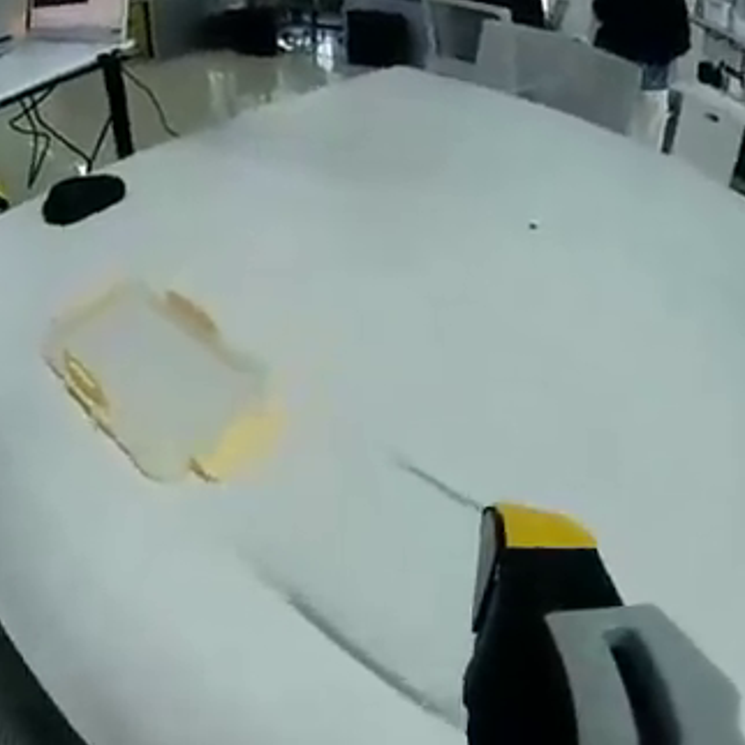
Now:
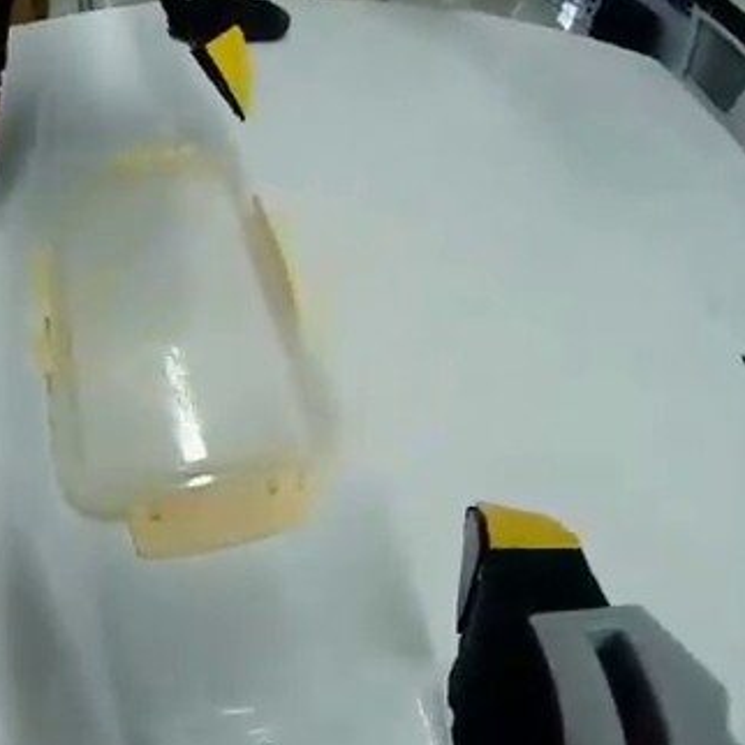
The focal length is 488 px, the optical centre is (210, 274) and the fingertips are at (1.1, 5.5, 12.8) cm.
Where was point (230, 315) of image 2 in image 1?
[174, 351]
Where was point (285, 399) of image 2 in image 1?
[228, 374]
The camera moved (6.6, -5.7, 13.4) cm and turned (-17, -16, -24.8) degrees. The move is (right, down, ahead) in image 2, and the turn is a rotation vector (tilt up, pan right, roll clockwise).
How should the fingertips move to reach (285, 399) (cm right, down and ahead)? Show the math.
Same point in image 1: (228, 374)
Lens distortion: small
With the camera's turn undone = (228, 374) rotated by (17, 16, 24.8) degrees = (350, 261)
Shift in y = 261 − 399 = -138 px
Pixels from centre = 261 − 274 = -13 px
Depth = (focal length × move down − pixels from centre × move ahead) / shift = (488 × (-5.7) − (-13) × 13.4) / (-138) = (-2781.6 − (-174.2)) / (-138) = -2607.4 / (-138) = 18.9 cm
Right of the camera ≈ 3.0 cm
Down from the camera ≈ 5.0 cm
Offset = (right, down, depth) − fingertips = (3.0, 5.0, 18.9) − (1.1, 5.5, 12.8) = (1.9, -0.5, 6.1) cm
Is that point where the fingertips would close? no
